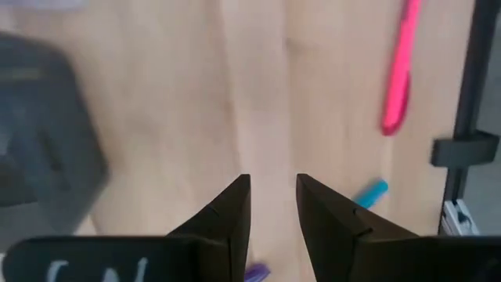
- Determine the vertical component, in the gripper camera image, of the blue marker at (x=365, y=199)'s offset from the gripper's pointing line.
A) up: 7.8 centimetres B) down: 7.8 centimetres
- B
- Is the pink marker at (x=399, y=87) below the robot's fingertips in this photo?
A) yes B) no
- B
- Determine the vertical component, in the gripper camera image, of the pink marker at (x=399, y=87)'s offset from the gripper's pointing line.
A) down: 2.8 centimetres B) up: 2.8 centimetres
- B
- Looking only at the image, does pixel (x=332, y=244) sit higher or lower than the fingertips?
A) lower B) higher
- A
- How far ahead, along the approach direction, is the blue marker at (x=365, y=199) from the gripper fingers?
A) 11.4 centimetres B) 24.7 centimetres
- A
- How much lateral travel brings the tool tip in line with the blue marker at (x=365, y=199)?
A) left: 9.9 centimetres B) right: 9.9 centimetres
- B
